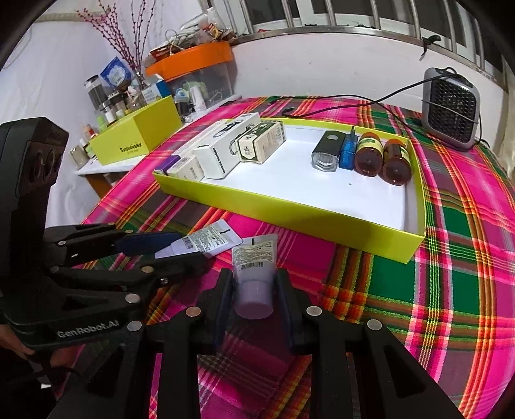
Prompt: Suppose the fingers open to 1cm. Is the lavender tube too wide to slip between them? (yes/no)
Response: Yes.

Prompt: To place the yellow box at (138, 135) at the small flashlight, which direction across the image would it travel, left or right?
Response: Right.

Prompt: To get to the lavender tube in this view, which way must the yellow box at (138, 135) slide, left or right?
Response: Right.

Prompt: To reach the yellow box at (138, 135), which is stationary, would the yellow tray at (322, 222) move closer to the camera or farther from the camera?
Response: Farther.

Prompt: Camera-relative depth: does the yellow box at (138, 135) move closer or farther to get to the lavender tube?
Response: Closer.

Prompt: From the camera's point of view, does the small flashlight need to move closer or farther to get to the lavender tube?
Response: Closer.

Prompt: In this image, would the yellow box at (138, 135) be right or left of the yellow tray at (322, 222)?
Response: Left.

